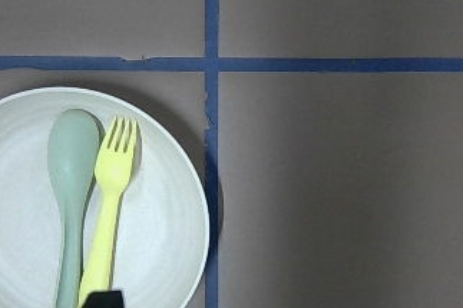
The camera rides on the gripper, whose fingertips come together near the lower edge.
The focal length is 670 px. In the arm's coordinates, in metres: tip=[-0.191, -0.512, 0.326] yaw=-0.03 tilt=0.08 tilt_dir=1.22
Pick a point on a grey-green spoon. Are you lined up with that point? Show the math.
Grey-green spoon: pixel (75, 135)
Where the gripper would land: (291, 140)
Error right in the image ≈ -0.150 m
Error up in the image ≈ 0.007 m
Image right, in the arm's axes = (cos(yaw), sin(yaw)) = (cos(-0.03), sin(-0.03)) = (1.000, -0.030)
Image up, in the arm's axes = (-sin(yaw), cos(yaw)) = (0.030, 1.000)
Move = error right × image right + error up × image up = -0.150 × (1.000, -0.030) + 0.007 × (0.030, 1.000) = (-0.150, 0.011) m
Target = tip + move = (-0.191, -0.512) + (-0.150, 0.011) = (-0.341, -0.501) m
Distance to move = √((-0.150)² + 0.011²) = 0.150 m
Lined up (within 0.02 m)? 0.150 ≥ 0.02, so no
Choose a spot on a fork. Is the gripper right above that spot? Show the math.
Fork: pixel (116, 149)
Where the gripper would land: (291, 140)
Error right in the image ≈ -0.122 m
Error up in the image ≈ -0.003 m
Image right, in the arm's axes = (cos(yaw), sin(yaw)) = (cos(-0.03), sin(-0.03)) = (1.000, -0.030)
Image up, in the arm's axes = (-sin(yaw), cos(yaw)) = (0.030, 1.000)
Move = error right × image right + error up × image up = -0.122 × (1.000, -0.030) + (-0.003) × (0.030, 1.000) = (-0.122, 0.001) m
Target = tip + move = (-0.191, -0.512) + (-0.122, 0.001) = (-0.313, -0.511) m
Distance to move = √((-0.122)² + 0.001²) = 0.122 m
Lined up (within 0.02 m)? 0.122 ≥ 0.02, so no
